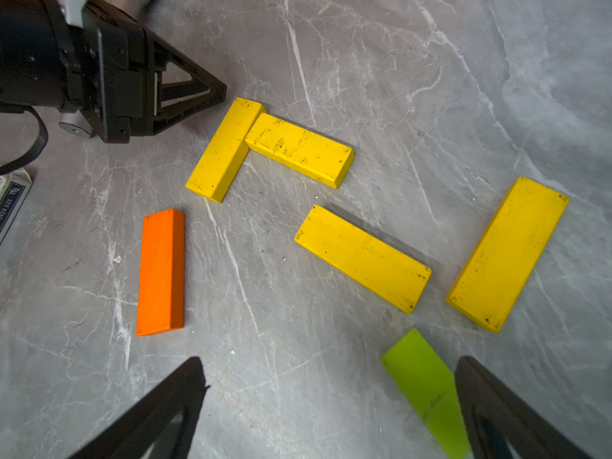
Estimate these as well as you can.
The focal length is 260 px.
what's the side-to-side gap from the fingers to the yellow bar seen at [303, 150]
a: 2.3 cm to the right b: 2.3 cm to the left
b
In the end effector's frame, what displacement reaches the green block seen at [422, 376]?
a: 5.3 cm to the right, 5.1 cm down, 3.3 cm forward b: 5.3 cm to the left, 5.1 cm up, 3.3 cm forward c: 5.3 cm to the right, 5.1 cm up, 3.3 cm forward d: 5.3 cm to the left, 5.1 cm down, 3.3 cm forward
a
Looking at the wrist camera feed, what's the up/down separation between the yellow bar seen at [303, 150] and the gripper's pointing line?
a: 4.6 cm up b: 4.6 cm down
a
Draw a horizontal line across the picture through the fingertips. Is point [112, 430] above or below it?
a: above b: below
b
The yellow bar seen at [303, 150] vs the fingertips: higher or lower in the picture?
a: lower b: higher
b
